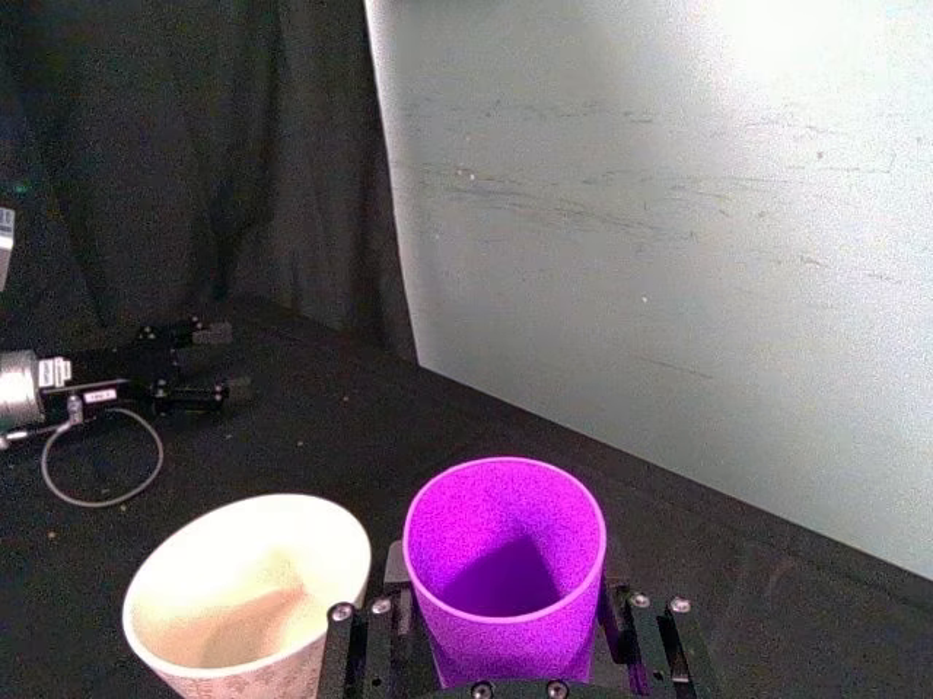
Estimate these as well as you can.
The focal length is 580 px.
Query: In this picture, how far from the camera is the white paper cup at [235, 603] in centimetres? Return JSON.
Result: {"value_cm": 38}
